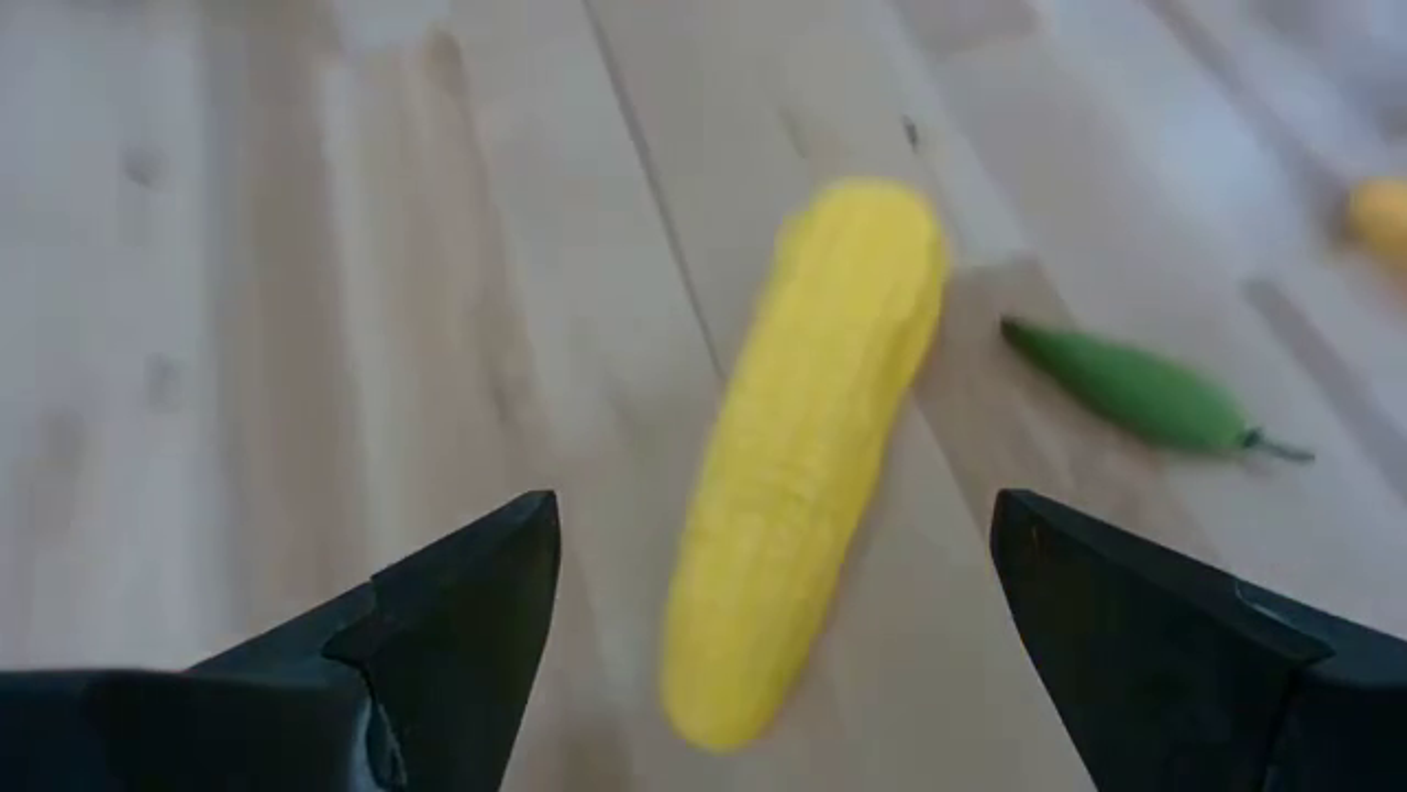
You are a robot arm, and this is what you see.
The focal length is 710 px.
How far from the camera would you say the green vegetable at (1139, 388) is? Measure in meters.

About 0.158m.

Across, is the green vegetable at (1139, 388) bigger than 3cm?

Nope.

